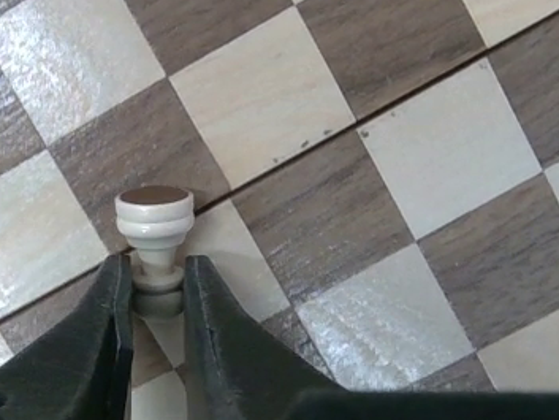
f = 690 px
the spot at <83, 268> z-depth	15.0 cm.
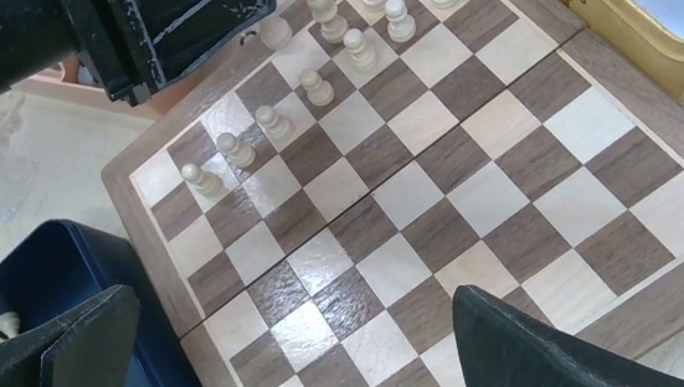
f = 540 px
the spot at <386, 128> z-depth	31.7 cm.
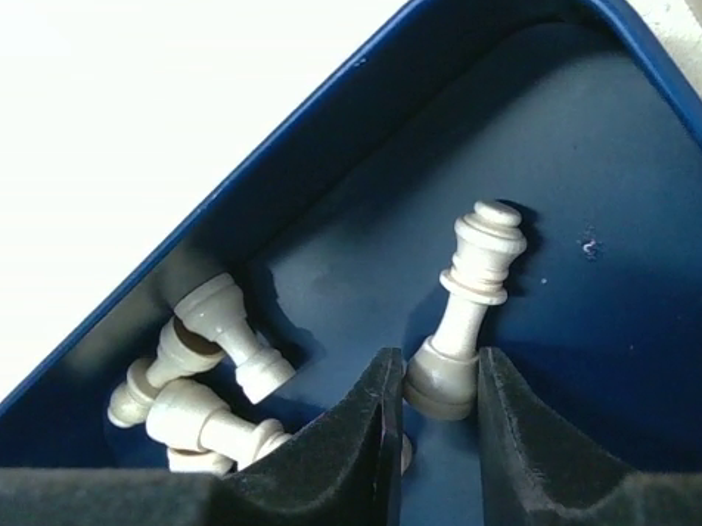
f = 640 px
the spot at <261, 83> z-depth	16.2 cm.
